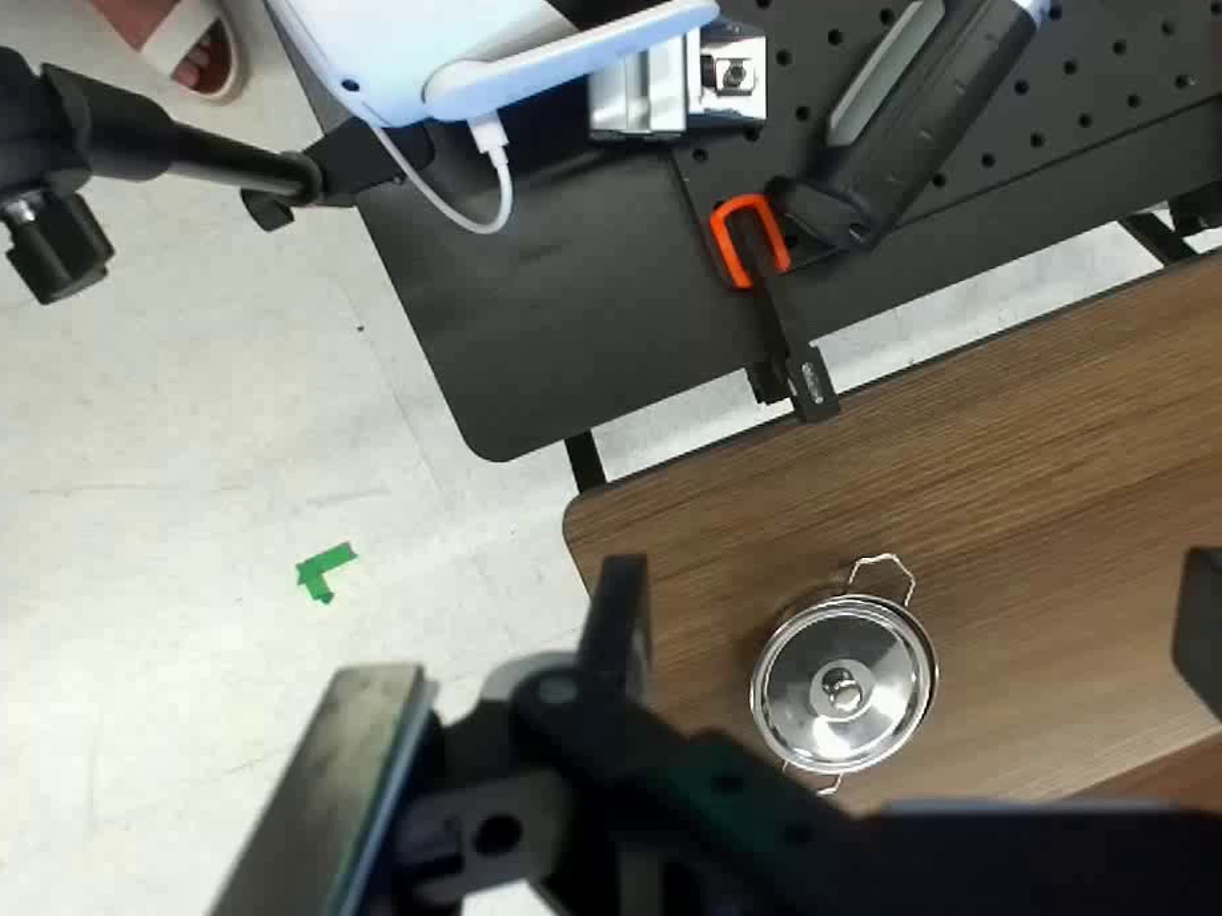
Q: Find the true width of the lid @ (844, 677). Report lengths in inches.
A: Around 4.1 in
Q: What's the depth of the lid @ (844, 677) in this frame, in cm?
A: Around 53.5 cm
